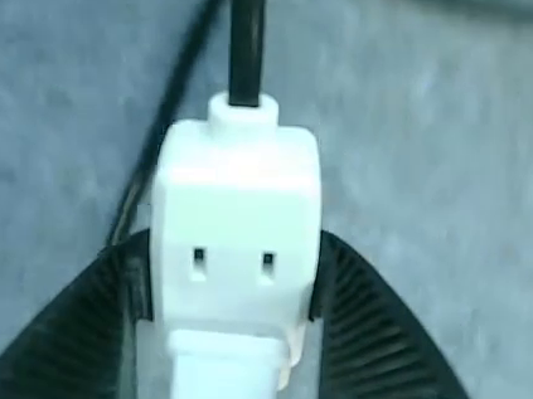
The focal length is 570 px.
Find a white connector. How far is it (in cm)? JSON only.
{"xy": [219, 264], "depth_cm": 10.9}
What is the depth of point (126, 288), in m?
0.11
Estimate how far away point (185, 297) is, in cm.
11.1
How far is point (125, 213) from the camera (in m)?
0.16
